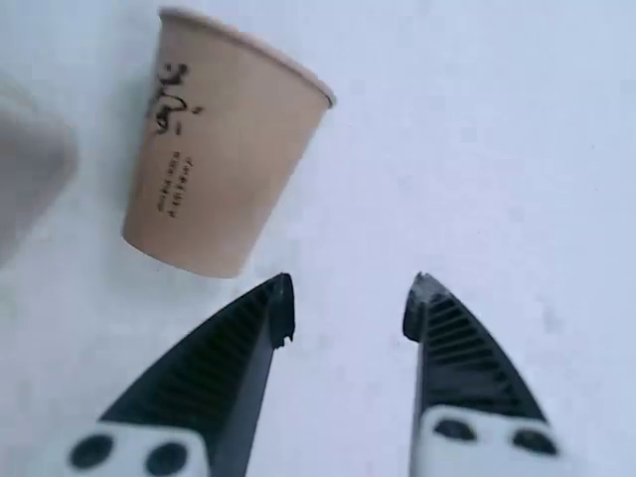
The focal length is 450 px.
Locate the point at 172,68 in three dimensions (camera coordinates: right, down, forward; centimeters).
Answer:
(-5.5, -6.0, 15.9)

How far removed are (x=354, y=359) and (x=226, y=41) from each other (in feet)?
0.549

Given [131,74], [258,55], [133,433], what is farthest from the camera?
[131,74]

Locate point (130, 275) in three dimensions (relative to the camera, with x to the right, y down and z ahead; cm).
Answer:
(-9.7, 1.8, 22.2)

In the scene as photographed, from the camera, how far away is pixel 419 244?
0.246 metres

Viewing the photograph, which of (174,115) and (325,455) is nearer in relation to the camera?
(174,115)

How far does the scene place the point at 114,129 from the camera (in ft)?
0.709

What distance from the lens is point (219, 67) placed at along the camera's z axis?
0.504 ft

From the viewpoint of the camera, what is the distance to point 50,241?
0.707 feet

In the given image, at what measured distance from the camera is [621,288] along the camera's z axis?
0.874ft

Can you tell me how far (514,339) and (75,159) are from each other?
25.0 cm

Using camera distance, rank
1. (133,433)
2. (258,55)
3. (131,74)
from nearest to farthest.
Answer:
(133,433)
(258,55)
(131,74)

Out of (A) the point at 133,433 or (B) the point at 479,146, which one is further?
(B) the point at 479,146

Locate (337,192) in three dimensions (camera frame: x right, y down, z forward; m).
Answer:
(0.006, -0.025, 0.237)

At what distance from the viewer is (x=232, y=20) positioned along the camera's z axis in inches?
8.67

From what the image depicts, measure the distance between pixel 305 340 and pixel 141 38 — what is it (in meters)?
0.170

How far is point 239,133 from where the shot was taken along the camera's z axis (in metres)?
0.161

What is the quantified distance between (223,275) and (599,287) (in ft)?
0.713

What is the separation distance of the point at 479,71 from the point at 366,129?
7.0cm

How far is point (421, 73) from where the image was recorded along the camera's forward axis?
0.237 metres

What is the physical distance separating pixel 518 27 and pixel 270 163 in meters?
0.168

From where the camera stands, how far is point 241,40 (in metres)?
0.150

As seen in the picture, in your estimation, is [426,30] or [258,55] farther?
[426,30]
